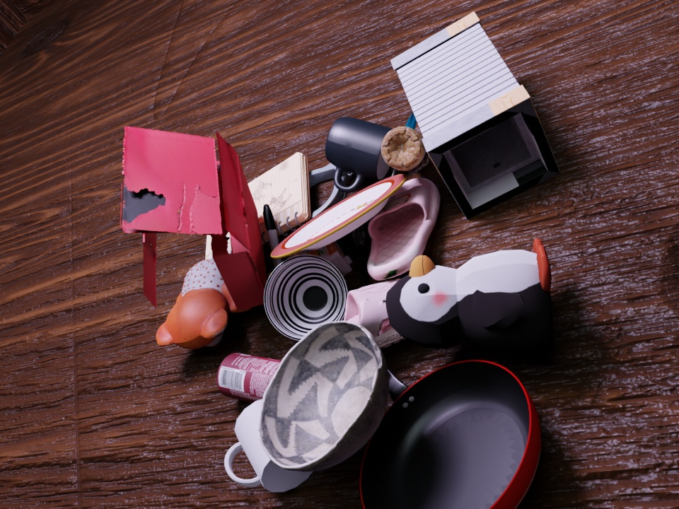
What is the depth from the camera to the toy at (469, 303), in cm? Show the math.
Edge pixels: (385, 297), (550, 297)
Physical size across the line of sight ~ 18.8 cm
Size in the image = 550 - 385 = 165 px
Focal length ~ 650 px
Distance = focal length * physical size / size in the image = 650 * 18.8 / 165 = 74.1 cm
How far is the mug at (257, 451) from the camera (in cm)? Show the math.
Edge pixels: (243, 409), (296, 487)
Physical size across the line of sight ~ 11.6 cm
Size in the image = sqrt((296 - 243)**2 + (487 - 409)**2) = 94 px
Distance = focal length * physical size / size in the image = 650 * 11.6 / 94 = 80.2 cm
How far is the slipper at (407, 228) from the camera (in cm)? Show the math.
Edge pixels: (438, 189), (367, 271)
Physical size across the line of sight ~ 15.4 cm
Size in the image = sqrt((438 - 367)**2 + (271 - 189)**2) = 108 px
Distance = focal length * physical size / size in the image = 650 * 15.4 / 108 = 92.7 cm
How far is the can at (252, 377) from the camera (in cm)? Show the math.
Edge pixels: (218, 368), (279, 367)
Physical size across the line of sight ~ 8.3 cm
Size in the image = sqrt((279 - 218)**2 + (368 - 367)**2) = 61 px
Distance = focal length * physical size / size in the image = 650 * 8.3 / 61 = 88.4 cm
